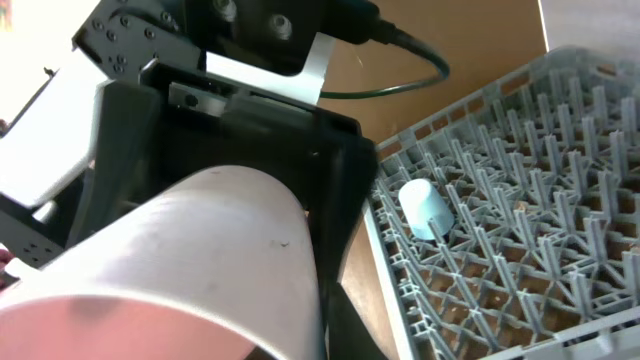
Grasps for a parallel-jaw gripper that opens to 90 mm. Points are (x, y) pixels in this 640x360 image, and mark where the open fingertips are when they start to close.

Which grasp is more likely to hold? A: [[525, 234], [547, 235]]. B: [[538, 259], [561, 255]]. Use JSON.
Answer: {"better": "B", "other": "misses"}

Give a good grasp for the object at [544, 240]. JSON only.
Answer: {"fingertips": [[533, 253], [562, 256]]}

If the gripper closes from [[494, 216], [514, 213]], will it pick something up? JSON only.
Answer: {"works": false, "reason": "misses"}

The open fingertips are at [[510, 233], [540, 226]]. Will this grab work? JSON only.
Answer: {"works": true}

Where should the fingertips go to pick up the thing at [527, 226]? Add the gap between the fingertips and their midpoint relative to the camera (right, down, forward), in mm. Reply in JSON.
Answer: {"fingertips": [[511, 231], [540, 228]], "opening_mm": 37, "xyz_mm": [302, 74, 466]}

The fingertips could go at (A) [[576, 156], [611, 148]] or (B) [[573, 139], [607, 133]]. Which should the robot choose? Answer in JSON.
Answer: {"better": "B", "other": "misses"}

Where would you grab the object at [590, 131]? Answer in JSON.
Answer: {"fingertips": [[576, 137], [605, 135]]}

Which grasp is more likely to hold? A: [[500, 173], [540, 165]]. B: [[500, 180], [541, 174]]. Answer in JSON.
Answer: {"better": "A", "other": "misses"}

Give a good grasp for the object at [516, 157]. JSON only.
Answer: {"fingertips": [[508, 169], [529, 169]]}

